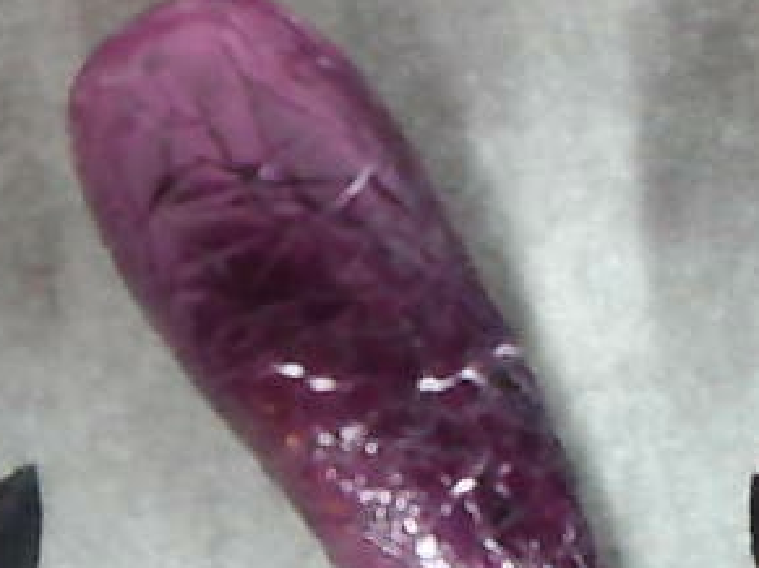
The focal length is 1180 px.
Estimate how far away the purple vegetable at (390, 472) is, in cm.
15.1
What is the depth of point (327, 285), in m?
0.139
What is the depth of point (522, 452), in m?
0.148
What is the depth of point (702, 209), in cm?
18.2
